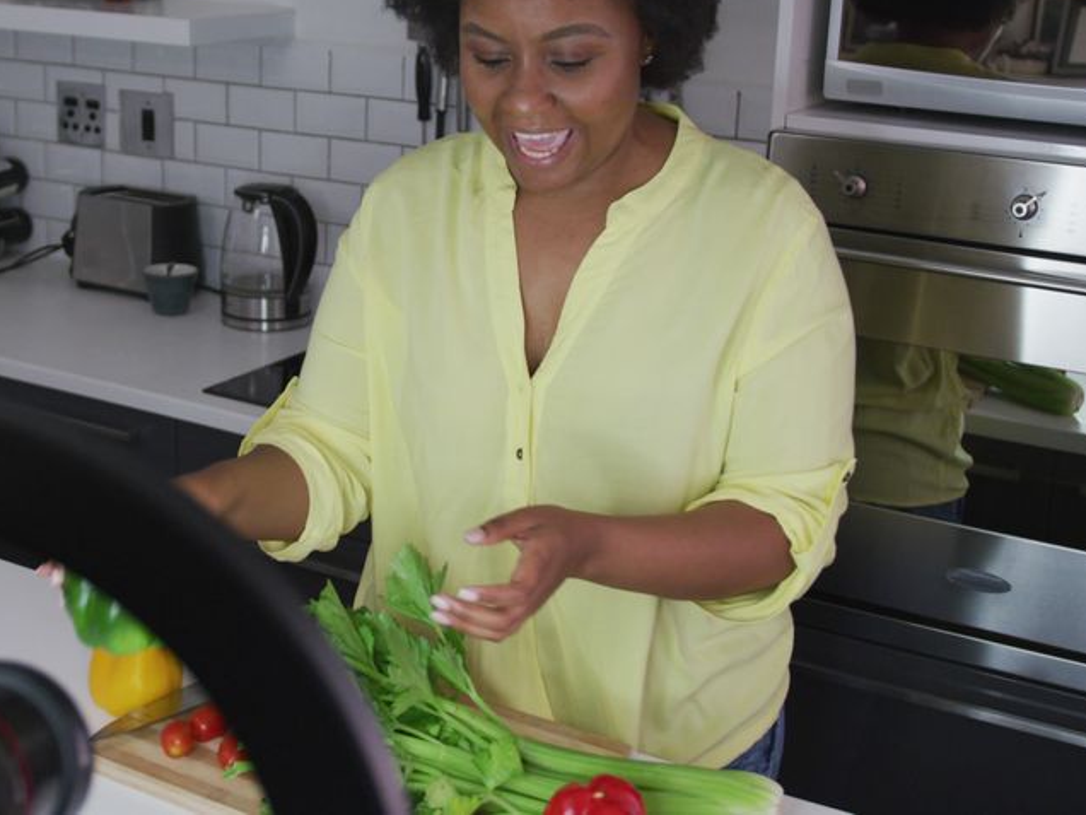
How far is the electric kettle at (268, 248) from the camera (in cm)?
300.8
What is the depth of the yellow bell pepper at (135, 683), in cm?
140.9
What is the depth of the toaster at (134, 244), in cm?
321.7
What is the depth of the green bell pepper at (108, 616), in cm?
133.4
